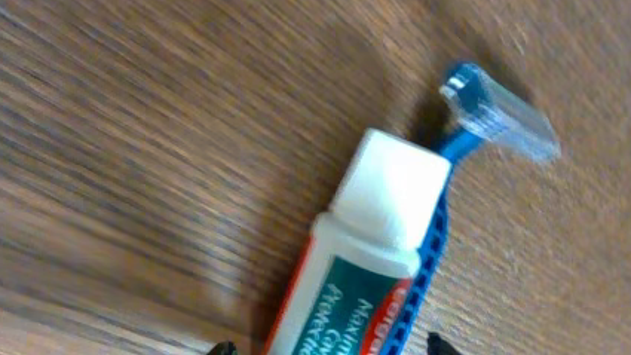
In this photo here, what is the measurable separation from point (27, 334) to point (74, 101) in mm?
45

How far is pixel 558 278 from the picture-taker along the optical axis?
13.4 centimetres

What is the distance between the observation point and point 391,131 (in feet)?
0.347

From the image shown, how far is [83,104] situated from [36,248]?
2.8cm

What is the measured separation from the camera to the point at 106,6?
0.274ft

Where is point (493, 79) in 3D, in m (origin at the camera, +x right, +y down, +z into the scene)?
(0.041, -0.023, 0.111)

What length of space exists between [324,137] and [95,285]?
54mm

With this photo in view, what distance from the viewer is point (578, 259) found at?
0.134 meters

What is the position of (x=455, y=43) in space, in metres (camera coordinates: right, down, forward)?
(0.031, -0.029, 0.106)

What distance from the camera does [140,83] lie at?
88mm

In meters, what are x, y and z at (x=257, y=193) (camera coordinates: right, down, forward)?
(-0.012, 0.003, 0.100)

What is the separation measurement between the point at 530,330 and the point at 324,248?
0.082 metres

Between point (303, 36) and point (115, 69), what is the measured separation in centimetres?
3.5

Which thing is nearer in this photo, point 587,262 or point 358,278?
point 358,278

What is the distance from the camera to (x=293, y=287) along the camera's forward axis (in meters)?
0.093

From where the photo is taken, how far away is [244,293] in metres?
0.104

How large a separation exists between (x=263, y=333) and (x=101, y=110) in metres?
0.058

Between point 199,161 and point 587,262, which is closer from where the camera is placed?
point 199,161

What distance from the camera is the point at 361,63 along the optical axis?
10.0 centimetres

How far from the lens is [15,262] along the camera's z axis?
8.9 centimetres
